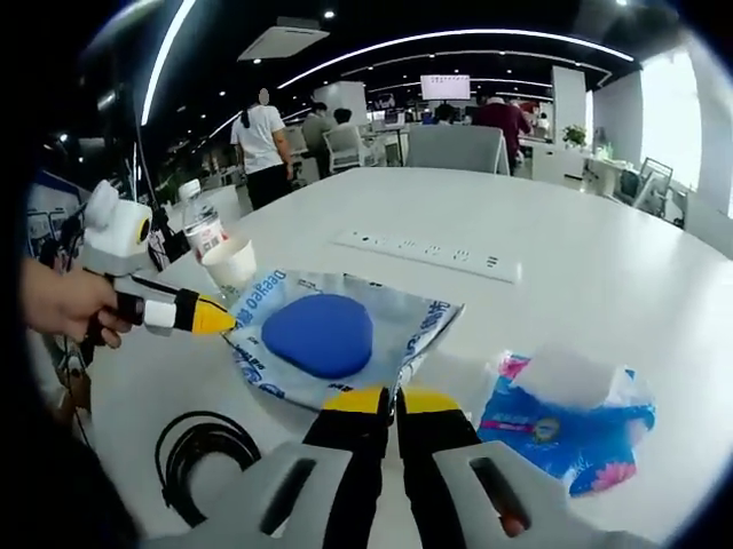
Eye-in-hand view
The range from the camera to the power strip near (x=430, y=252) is 345mm.
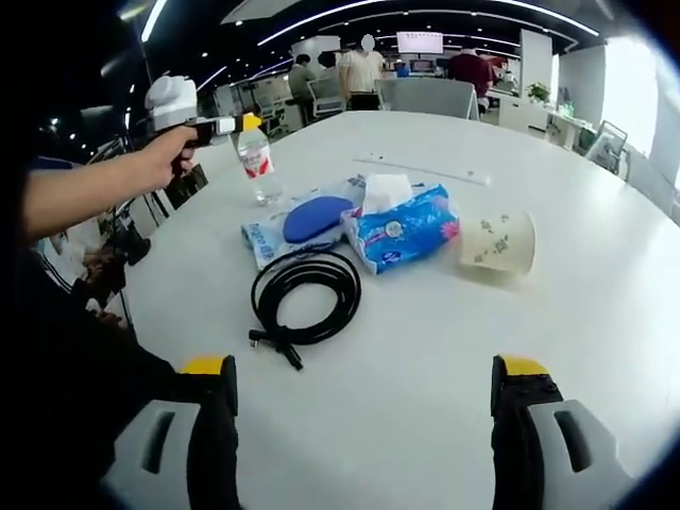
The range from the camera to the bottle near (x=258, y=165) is 348mm.
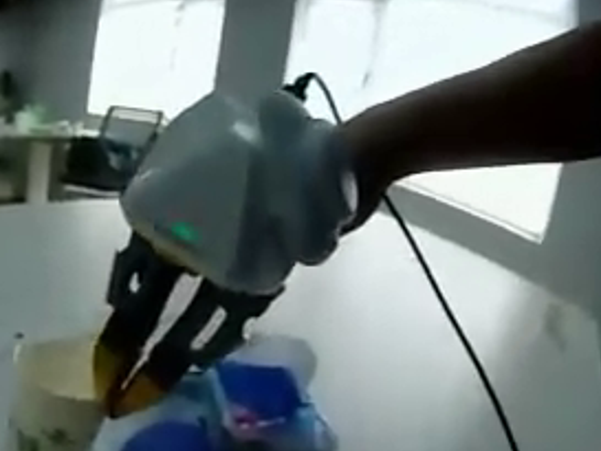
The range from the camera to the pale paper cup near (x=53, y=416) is 222mm.
